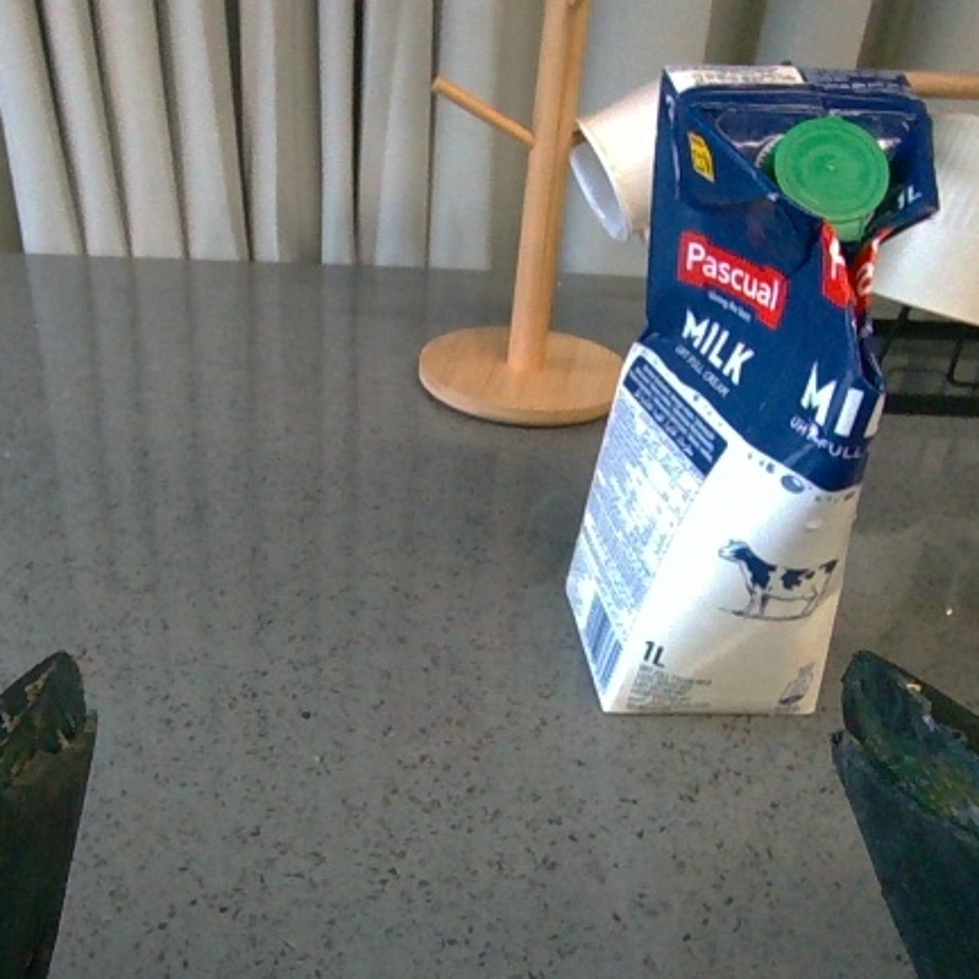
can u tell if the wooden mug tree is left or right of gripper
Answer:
right
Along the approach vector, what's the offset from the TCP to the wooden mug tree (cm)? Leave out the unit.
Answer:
40.2
